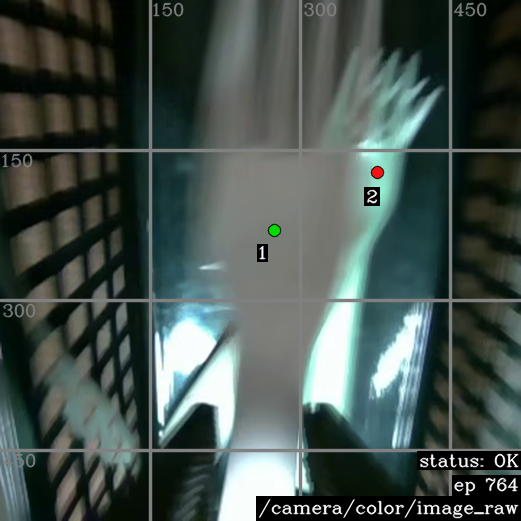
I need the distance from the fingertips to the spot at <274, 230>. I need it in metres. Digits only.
0.065
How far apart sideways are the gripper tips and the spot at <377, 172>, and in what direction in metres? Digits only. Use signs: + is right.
0.037
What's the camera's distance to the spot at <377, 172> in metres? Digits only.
0.142
